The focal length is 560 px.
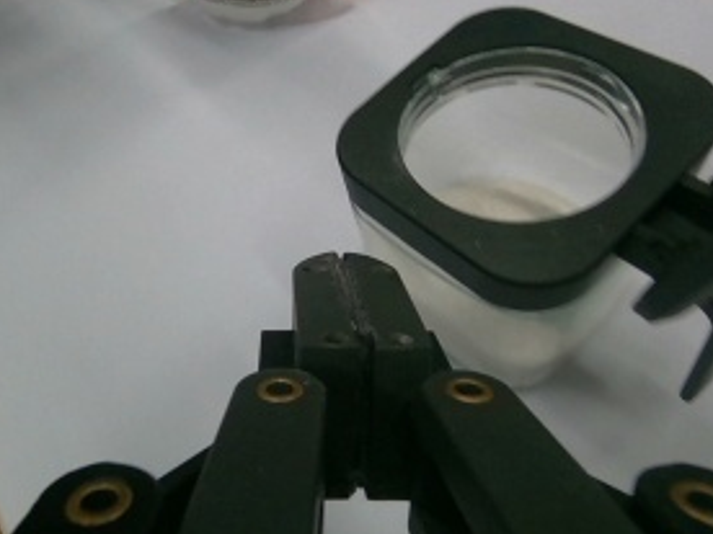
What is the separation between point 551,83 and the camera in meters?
0.157

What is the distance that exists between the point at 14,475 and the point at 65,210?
0.421 ft

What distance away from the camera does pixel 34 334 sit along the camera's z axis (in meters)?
0.235

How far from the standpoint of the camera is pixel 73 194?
0.272 metres

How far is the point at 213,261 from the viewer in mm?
237

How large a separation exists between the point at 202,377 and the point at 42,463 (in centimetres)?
7.2

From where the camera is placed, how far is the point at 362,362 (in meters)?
0.083

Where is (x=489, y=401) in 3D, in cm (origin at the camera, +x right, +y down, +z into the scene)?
(1.7, 1.7, 7.4)

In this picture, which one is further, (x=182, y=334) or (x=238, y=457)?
(x=182, y=334)

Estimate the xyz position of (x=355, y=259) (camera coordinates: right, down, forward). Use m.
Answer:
(-0.001, -0.002, 0.132)

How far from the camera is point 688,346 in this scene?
18.8 cm

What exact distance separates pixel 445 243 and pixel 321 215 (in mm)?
116

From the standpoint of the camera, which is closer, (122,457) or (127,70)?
(122,457)

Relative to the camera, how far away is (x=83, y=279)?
24.5 cm

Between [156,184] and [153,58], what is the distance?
3.75 inches

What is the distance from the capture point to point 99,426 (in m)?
0.209

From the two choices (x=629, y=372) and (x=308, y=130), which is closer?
(x=629, y=372)

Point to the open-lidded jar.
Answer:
[525,207]
